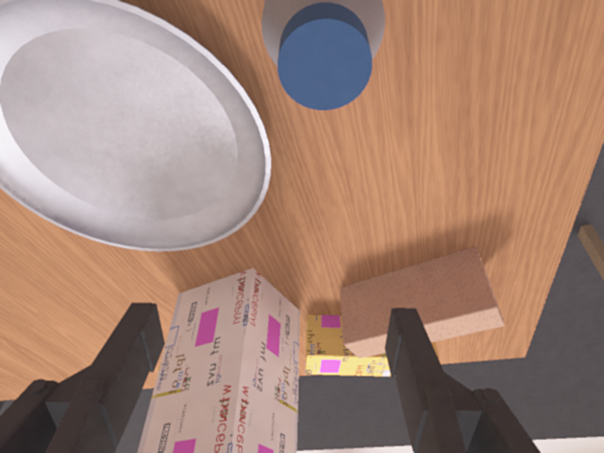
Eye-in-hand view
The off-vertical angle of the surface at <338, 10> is 0°.
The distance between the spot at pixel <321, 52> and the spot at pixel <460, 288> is 10.1 inches.
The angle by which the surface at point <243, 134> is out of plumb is 69°.
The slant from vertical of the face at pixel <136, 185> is 90°.
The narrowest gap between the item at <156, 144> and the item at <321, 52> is 1.6 inches.
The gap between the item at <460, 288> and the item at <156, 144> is 5.2 inches.
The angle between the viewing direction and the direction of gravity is 48°.
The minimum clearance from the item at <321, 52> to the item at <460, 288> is 8.7 inches.
